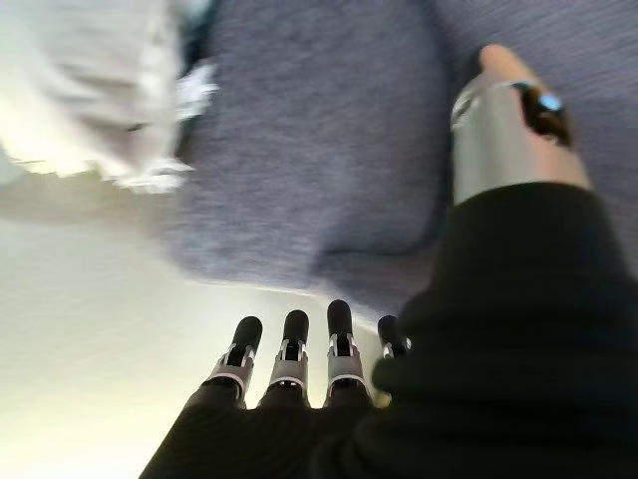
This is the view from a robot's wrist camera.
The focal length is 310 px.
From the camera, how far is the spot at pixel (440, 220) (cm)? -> About 71.0 cm from the camera.
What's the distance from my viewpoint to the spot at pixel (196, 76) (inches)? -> Approximately 12.0 in.
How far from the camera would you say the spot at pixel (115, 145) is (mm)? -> It's roughly 259 mm from the lens.
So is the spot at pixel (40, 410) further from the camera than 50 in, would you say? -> no
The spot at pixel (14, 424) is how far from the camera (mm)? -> Maybe 518 mm.
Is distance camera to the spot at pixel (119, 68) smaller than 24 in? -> yes
